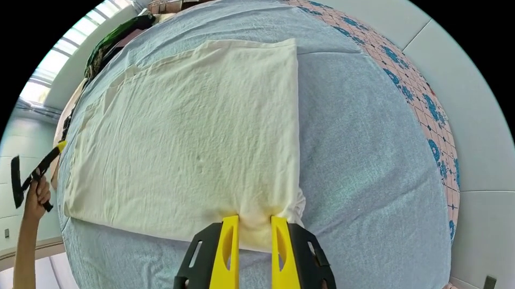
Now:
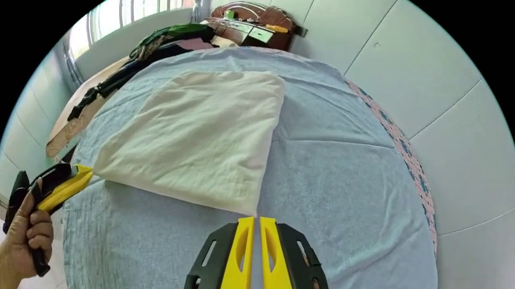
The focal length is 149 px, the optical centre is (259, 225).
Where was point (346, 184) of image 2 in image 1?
[201, 147]
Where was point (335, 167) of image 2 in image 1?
[187, 128]
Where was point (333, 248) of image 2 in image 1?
[177, 247]
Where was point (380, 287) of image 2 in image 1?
out of view
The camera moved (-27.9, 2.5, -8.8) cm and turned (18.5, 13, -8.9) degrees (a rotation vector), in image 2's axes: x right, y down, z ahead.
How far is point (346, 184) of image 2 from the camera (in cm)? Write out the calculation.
Same point in image 1: (201, 147)
Lens distortion: too large to triangulate
Depth by eye: about 26.6 cm
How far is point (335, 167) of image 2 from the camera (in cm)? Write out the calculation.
Same point in image 1: (187, 128)
Lens distortion: too large to triangulate
Depth by eye: about 27.0 cm
